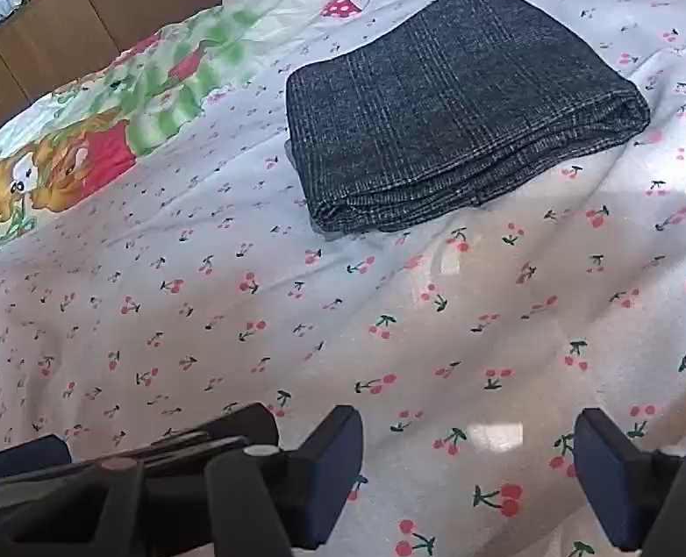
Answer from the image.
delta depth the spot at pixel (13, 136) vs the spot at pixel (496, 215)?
87.8 centimeters

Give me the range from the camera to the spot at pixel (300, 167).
41.8 centimeters

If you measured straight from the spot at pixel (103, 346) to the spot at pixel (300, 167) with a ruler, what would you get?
18.7 centimeters

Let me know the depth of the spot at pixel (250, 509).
7.9 centimeters

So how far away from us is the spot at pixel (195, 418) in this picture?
34.5 centimeters

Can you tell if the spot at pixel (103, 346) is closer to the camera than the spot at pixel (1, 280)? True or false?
true

